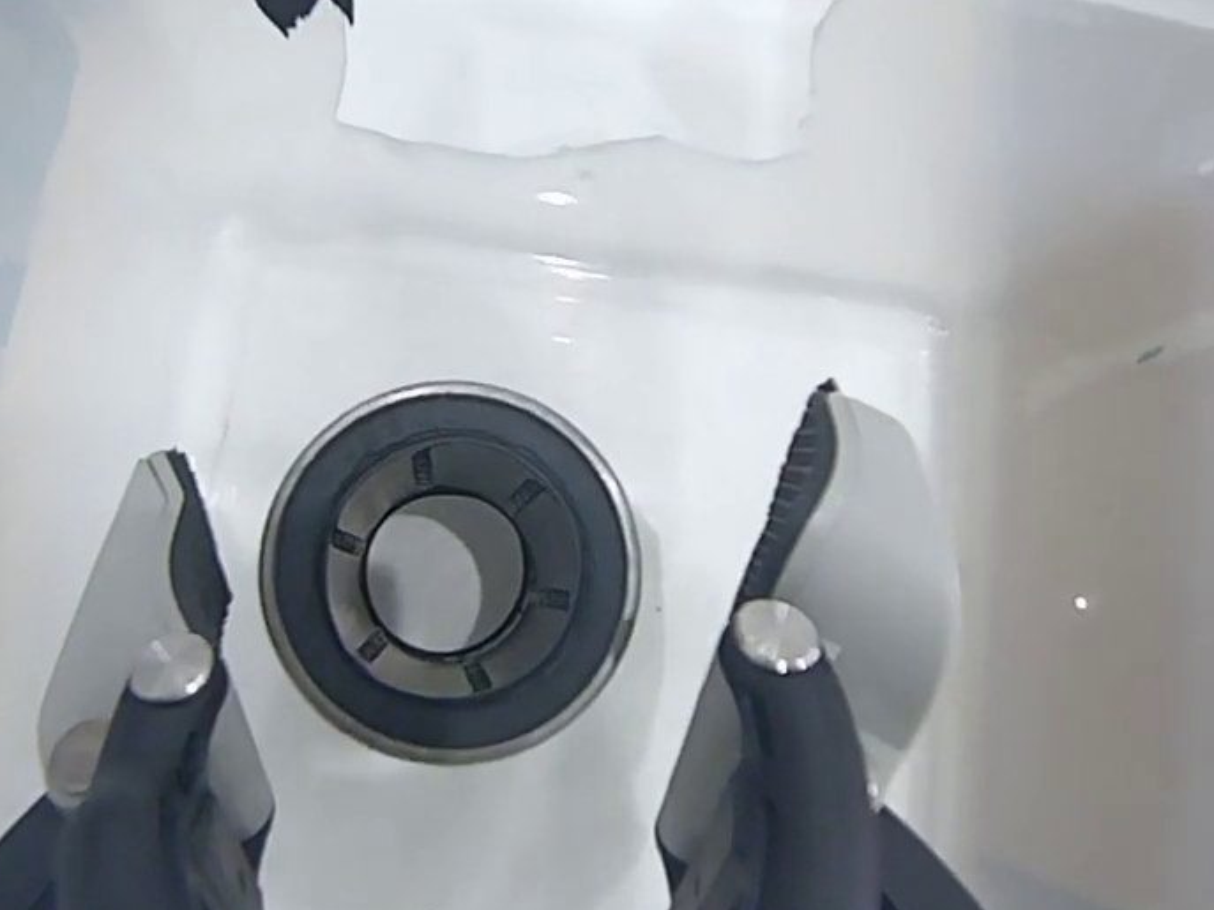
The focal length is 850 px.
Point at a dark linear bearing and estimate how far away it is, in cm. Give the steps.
Pixel: (493, 695)
Opposite edges: (262, 573), (637, 573)
Size in pixels = 637 - 262 = 375 px
Physical size: about 4.9 cm
Depth = focal length * physical size / size in pixels = 850 * 4.9 / 375 = 11.1 cm
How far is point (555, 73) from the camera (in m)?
0.134
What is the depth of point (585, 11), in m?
0.119
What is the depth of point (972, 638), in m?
0.182
